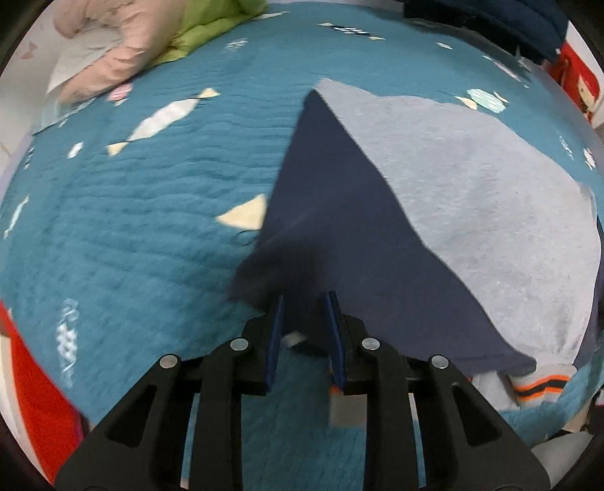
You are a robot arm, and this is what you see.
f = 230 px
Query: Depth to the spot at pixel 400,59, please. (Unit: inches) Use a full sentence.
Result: The range from the camera to the spot at pixel 400,59 is 10.4 in.
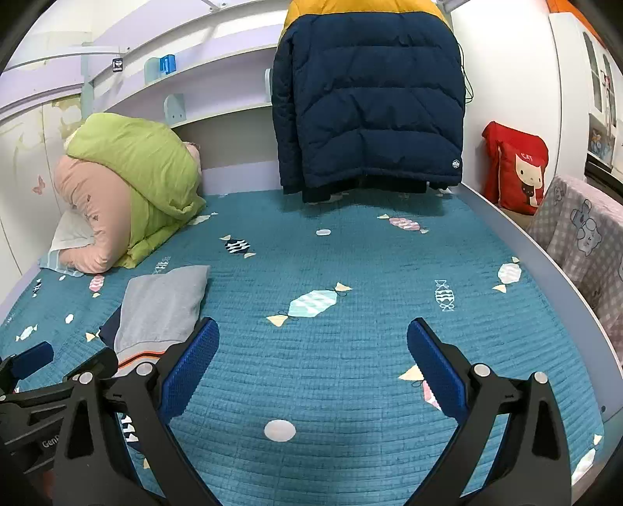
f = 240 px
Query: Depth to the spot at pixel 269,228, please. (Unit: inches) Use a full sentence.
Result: The range from the camera to the spot at pixel 269,228 is 29.6 in.
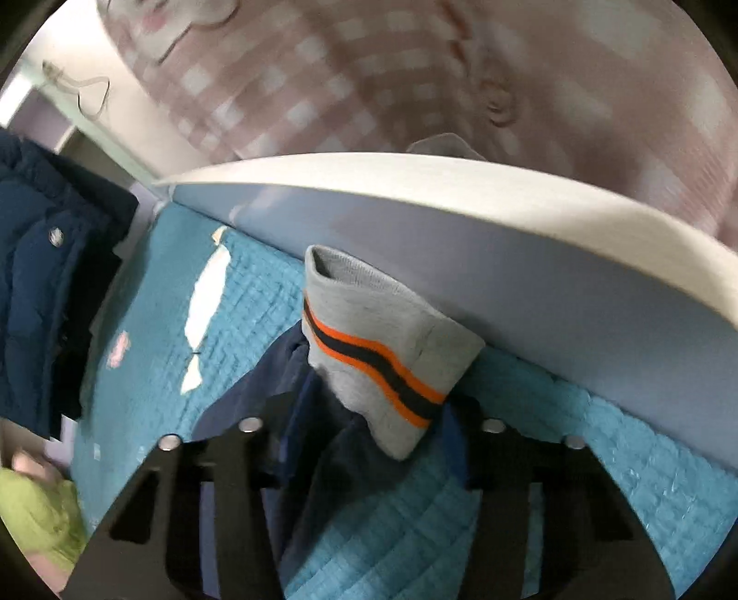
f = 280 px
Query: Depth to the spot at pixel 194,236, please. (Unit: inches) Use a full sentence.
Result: The range from the camera to the spot at pixel 194,236 is 13.7 in.
